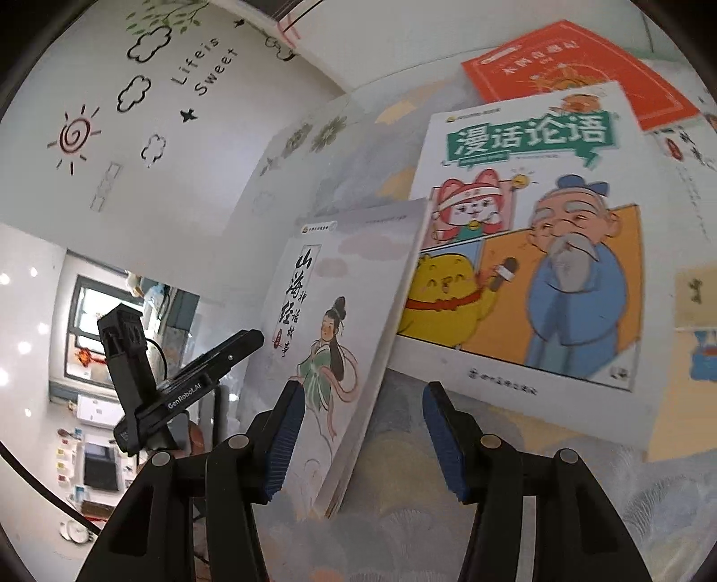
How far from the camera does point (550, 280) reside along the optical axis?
0.10 meters

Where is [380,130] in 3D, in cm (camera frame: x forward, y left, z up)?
(26.3, -2.2, 21.3)

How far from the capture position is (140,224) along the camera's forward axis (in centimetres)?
93.0

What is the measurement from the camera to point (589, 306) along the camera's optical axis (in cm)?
8.8

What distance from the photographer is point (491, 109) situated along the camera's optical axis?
5.77 inches

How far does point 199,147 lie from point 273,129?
44.5 cm

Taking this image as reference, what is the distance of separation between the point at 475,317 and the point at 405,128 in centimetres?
22.3

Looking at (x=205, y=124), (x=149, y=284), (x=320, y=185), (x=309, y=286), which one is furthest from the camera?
(x=149, y=284)

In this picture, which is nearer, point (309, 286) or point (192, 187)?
point (309, 286)

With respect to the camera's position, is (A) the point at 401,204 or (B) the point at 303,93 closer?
(A) the point at 401,204

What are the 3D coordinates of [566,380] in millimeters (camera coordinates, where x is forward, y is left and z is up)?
(90, -86, -27)

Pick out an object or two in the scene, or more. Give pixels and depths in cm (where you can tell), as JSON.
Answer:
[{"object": "orange-red book", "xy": [574, 63]}, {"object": "larger cartoon book", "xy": [538, 224], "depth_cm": 11.4}]

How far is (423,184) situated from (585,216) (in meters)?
0.12

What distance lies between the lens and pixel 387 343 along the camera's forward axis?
0.542 ft

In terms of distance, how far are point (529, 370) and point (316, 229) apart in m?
0.21

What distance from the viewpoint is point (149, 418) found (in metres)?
0.16

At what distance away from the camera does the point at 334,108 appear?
380mm

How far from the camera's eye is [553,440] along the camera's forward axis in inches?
3.85
